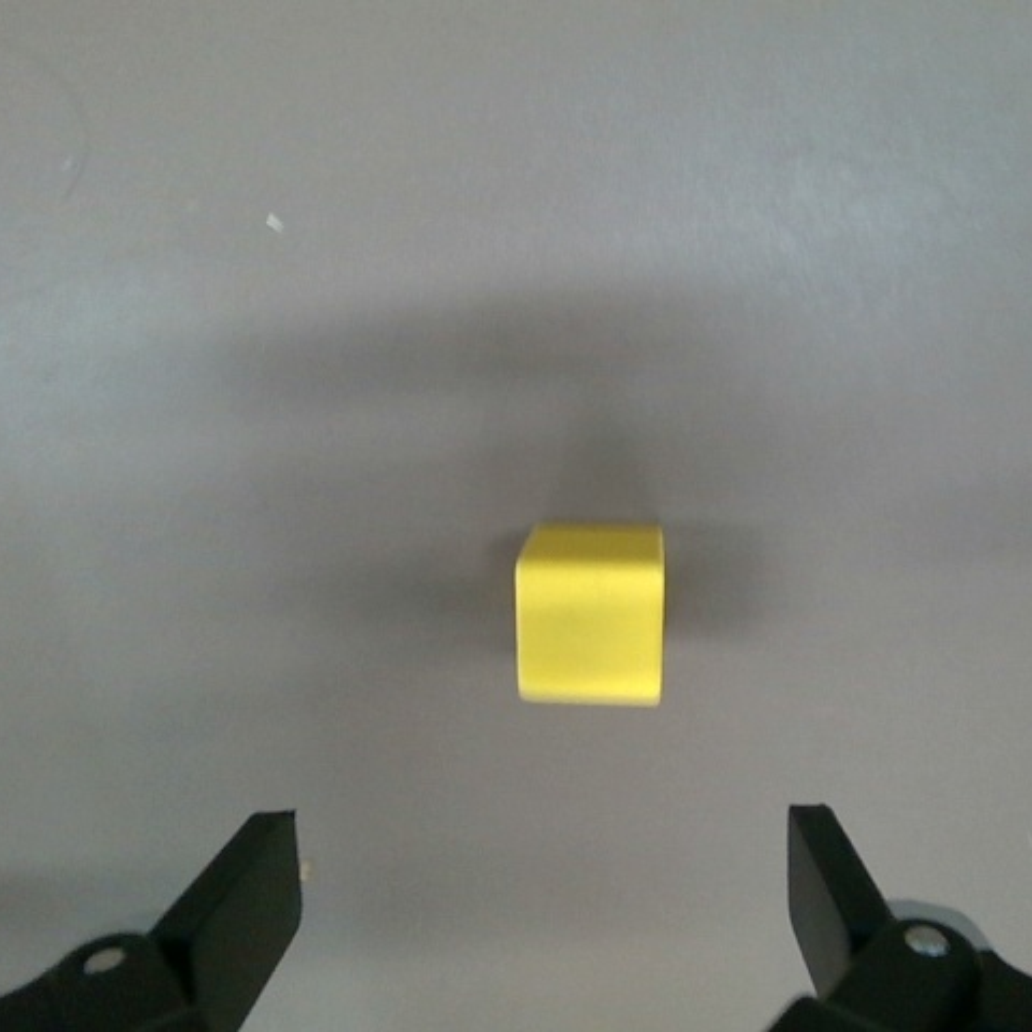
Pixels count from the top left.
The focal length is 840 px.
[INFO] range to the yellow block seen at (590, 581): 27.7cm
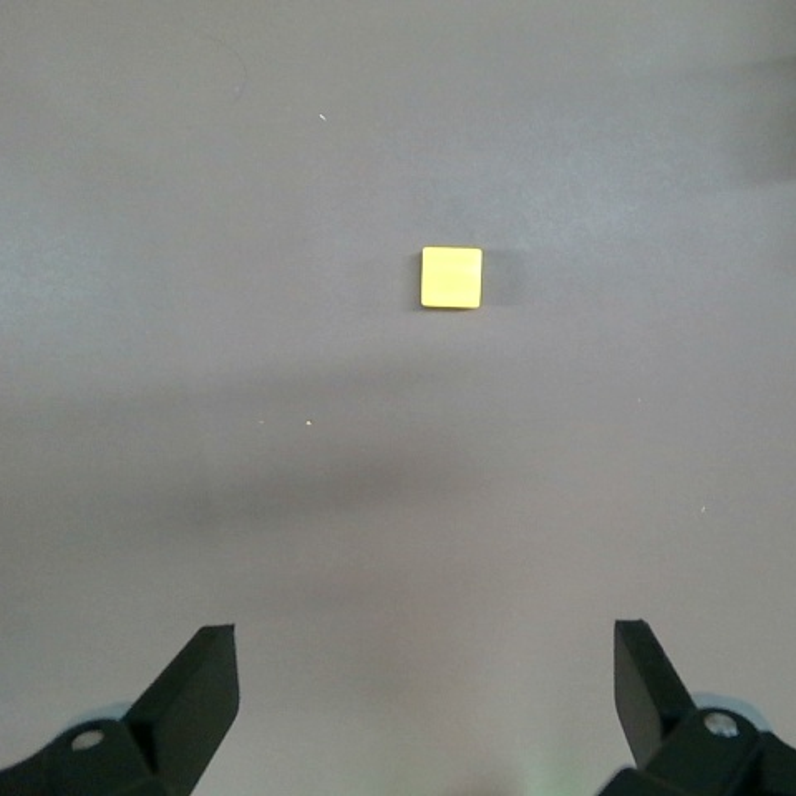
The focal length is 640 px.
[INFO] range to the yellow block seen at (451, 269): 54.1cm
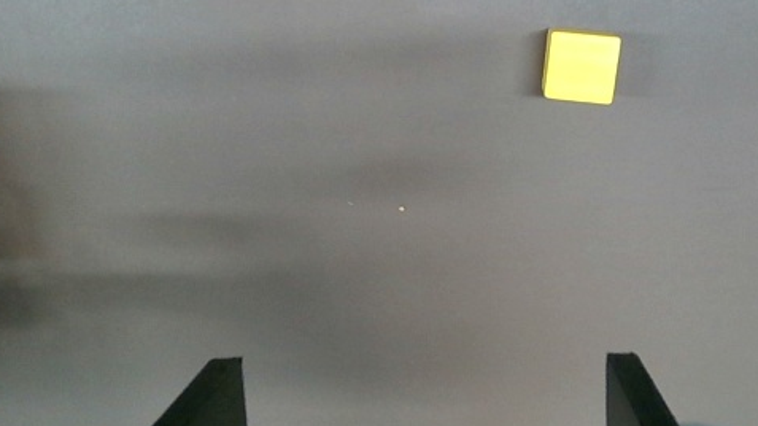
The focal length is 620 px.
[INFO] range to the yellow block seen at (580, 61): 44.4cm
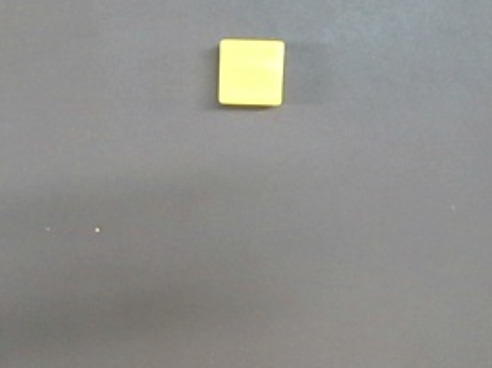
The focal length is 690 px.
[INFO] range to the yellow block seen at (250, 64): 53.3cm
